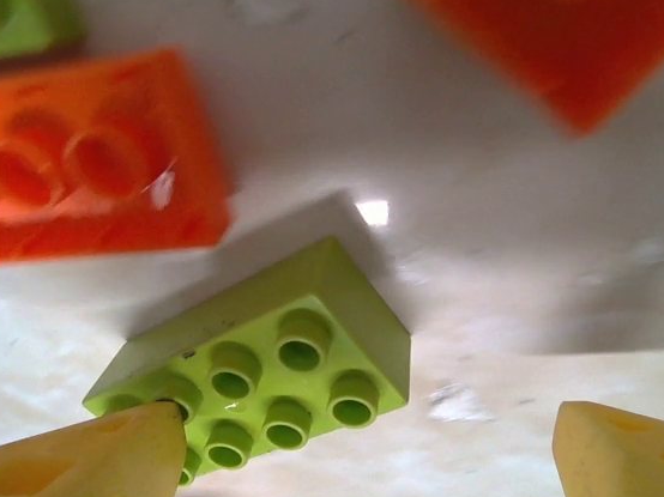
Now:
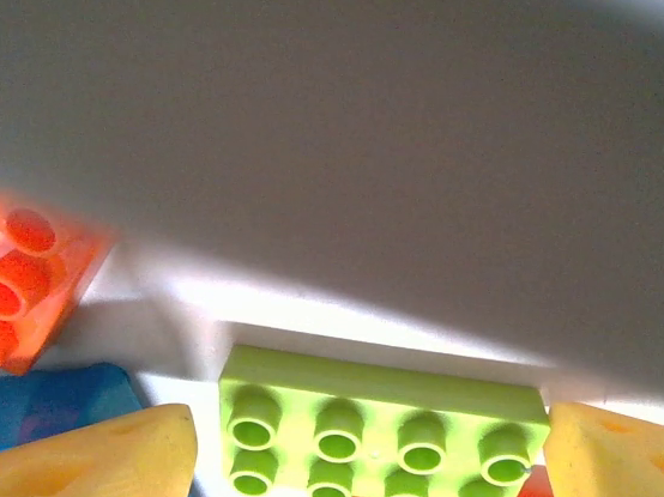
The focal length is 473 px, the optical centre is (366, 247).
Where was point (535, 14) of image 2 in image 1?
out of view
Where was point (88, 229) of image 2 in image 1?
out of view
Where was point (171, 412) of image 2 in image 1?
on the gripper
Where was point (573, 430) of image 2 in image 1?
on the gripper
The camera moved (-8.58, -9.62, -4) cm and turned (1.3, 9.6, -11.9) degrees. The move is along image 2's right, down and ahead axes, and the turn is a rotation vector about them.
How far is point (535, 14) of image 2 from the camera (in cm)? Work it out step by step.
Same point in image 1: out of view, so can't triangulate
Depth by eye ≈ 6.3 cm
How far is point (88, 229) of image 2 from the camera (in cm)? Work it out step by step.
Same point in image 1: out of view, so can't triangulate
Depth by eye ≈ 8.1 cm
